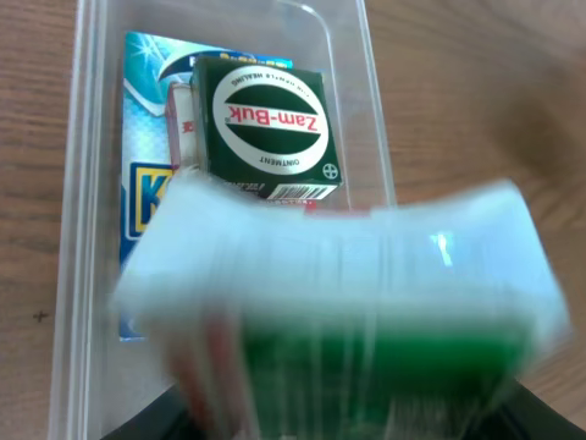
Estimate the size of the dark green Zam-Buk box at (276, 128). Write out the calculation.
True size ≈ 6.1 cm
Opposite edges: (198, 128), (330, 128)
Size in pixels = 330 - 198 = 132 px
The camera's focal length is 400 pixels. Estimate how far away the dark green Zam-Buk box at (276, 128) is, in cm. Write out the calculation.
Depth = focal length · true size / size in pixels = 400 · 6.1 / 132 = 18.5 cm
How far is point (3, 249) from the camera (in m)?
0.196
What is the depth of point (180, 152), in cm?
18.7
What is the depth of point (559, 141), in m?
0.450
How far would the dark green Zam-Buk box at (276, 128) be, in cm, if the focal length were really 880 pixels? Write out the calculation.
Depth = focal length · true size / size in pixels = 880 · 6.1 / 132 = 40.7 cm
